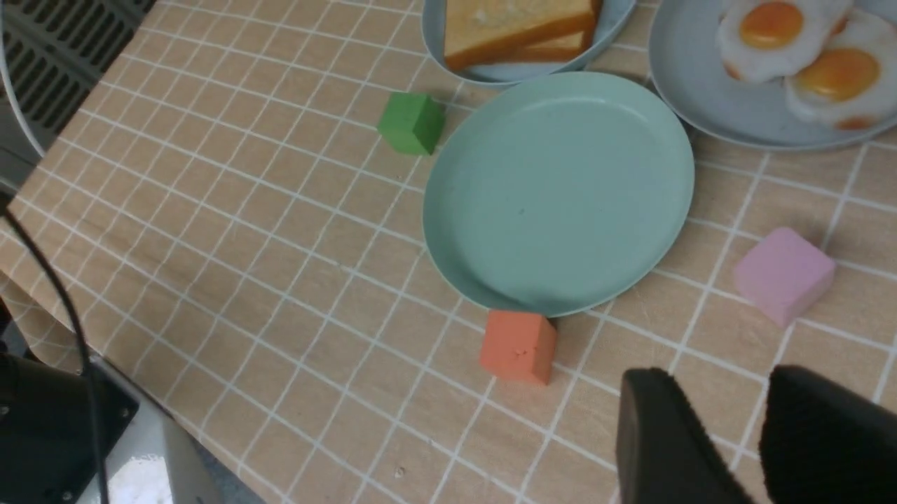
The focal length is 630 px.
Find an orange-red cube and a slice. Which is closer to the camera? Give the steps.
Orange-red cube: pixel (521, 334), depth ≈ 37.8 cm
Slice: pixel (493, 26), depth ≈ 48.4 cm
Comparison: 37.8 < 48.4
Closer to the camera: orange-red cube
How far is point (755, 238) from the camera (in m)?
0.382
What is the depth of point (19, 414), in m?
0.452
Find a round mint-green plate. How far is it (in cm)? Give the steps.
Location: (562, 180)
Endpoints: (443, 275), (674, 114)
Apparent span = √((674 - 443)² + (275 - 114)²) = 282 px
Real span ≈ 18.6 cm
Distance = focal length · real span / apparent span = 630 · 18.6 / 282 = 41.6 cm
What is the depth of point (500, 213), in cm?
45.7
